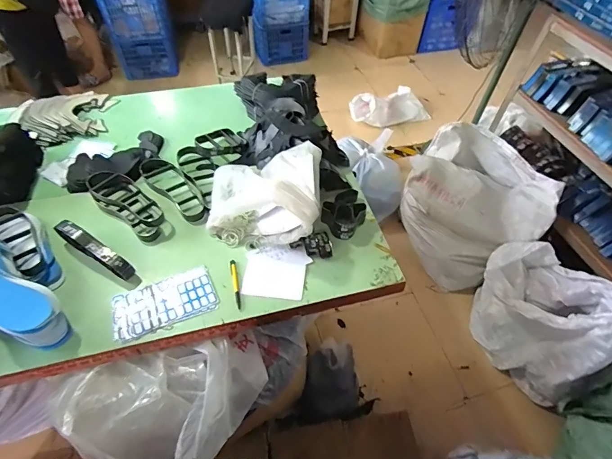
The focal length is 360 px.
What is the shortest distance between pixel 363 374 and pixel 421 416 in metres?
0.261

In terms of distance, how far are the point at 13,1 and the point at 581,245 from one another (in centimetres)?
255.9

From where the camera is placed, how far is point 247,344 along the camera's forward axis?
88.8cm

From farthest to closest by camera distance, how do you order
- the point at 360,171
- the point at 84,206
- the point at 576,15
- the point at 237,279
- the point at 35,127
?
the point at 360,171
the point at 576,15
the point at 35,127
the point at 84,206
the point at 237,279

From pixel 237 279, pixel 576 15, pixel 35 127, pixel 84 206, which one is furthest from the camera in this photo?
pixel 576 15

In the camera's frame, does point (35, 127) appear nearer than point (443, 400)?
Yes

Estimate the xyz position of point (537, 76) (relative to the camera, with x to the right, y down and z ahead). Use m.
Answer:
(0.925, -0.612, 1.432)

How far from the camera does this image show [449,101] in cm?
264.1

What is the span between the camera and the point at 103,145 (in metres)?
1.176

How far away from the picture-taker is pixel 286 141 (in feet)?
3.502

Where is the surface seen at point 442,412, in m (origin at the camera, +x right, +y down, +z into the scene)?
(0.537, 0.720, 1.411)

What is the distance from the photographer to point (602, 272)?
1.369 metres

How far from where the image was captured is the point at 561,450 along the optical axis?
1.216 metres

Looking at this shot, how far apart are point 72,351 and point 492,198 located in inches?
60.84

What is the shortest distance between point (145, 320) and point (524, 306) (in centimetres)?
128.7

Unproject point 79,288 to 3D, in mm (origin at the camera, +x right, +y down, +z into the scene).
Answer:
(-539, 140, 855)

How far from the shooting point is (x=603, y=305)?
3.771ft

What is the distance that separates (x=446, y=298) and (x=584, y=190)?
2.361ft

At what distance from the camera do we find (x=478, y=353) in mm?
1572

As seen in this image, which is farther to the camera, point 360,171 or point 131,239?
point 360,171

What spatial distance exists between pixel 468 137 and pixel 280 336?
130.9 centimetres

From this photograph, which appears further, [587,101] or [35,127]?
[587,101]

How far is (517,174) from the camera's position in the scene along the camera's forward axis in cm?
153.7
